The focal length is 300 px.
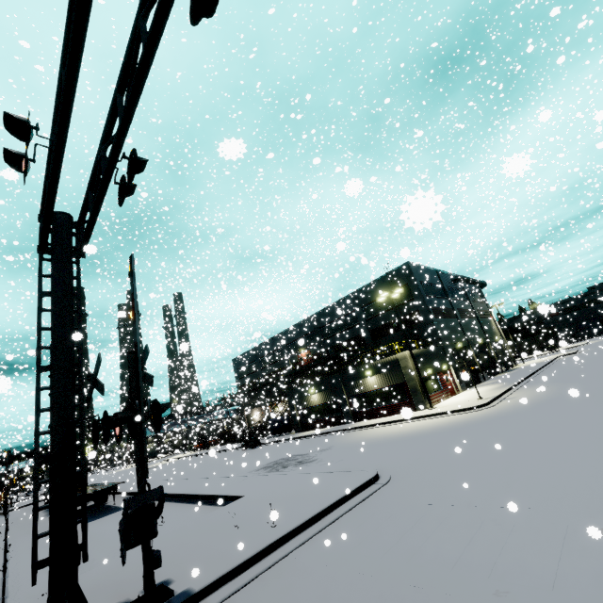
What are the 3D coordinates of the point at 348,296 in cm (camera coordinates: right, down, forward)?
(634, -70, 4100)

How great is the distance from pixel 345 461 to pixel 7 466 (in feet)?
237

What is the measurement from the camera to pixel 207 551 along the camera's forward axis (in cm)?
783

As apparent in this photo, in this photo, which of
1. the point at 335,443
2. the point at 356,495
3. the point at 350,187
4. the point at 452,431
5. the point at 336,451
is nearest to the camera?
the point at 350,187

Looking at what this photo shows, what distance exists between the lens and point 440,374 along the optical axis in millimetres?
28969

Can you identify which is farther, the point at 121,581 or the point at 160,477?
the point at 160,477

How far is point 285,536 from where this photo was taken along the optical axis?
298 inches

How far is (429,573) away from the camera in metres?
5.05

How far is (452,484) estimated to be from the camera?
334 inches

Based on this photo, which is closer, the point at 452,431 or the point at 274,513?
the point at 274,513

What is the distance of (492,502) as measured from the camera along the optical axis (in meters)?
6.87

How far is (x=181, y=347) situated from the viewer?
3578mm

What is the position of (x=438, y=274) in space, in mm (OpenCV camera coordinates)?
(18202, -3565, 40031)

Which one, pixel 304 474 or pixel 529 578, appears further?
pixel 304 474

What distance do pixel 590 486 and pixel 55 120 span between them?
13.0m

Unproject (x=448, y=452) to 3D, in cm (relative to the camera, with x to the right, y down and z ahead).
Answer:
(571, 586, 1168)

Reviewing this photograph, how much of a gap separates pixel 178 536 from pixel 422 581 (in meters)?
8.18

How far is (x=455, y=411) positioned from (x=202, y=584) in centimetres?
1857

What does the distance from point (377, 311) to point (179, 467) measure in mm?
30280

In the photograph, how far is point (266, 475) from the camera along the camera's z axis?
15.6 m

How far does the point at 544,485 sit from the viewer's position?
6.99 meters

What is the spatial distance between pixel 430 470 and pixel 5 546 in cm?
1210

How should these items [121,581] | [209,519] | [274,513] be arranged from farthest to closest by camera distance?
1. [209,519]
2. [121,581]
3. [274,513]
